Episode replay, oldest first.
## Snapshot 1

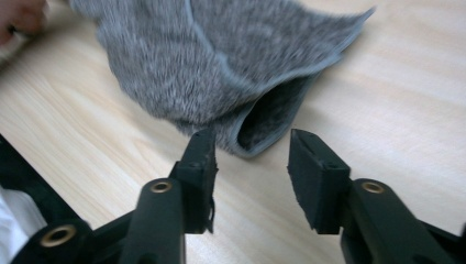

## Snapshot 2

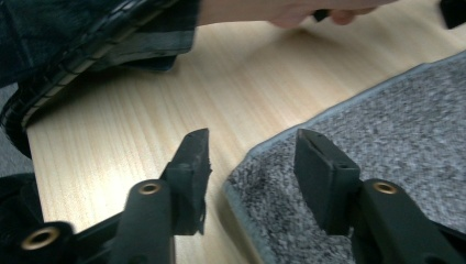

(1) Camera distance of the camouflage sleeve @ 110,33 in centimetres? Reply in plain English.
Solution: About 11.1cm from the camera.
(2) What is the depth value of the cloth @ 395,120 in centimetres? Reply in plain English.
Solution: That's 14.7cm.
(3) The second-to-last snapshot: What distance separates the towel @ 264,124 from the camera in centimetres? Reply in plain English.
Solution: About 16.3cm.
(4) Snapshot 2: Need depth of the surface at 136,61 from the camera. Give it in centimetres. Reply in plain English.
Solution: Roughly 15.0cm.
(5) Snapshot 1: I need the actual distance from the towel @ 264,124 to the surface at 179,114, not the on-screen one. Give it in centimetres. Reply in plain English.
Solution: ~5.9cm
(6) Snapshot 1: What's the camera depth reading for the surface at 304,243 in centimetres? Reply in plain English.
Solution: 13.1cm or so.
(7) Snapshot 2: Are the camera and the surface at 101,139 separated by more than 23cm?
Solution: no
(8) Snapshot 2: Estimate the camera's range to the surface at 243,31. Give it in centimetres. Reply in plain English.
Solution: Estimated at 18.2cm.
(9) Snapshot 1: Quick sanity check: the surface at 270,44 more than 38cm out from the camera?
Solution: no
